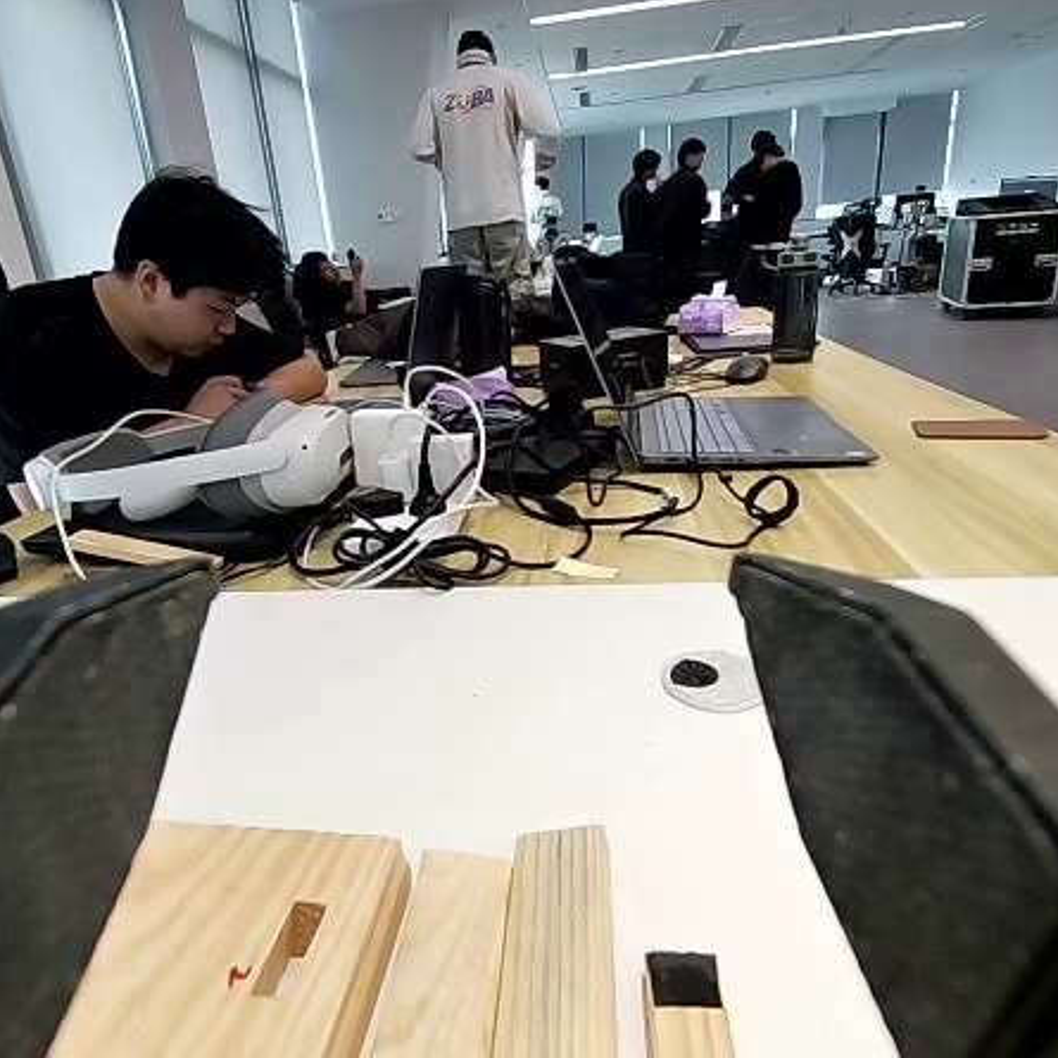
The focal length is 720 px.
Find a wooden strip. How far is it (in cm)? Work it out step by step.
Position in the image: (438, 999)
Edges: (398, 953), (500, 965)
Size in the image = √((500 − 398)² + (965 − 953)²) = 103 px
True size ≈ 3.4 cm
Depth = focal length × true size / size in the image = 720 × 3.4 / 103 = 23.8 cm
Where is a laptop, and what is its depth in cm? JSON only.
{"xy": [723, 441], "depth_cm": 84.1}
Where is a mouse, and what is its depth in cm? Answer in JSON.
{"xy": [745, 369], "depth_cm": 125.2}
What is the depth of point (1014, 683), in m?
0.06
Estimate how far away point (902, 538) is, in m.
0.58
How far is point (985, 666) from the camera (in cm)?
6.3
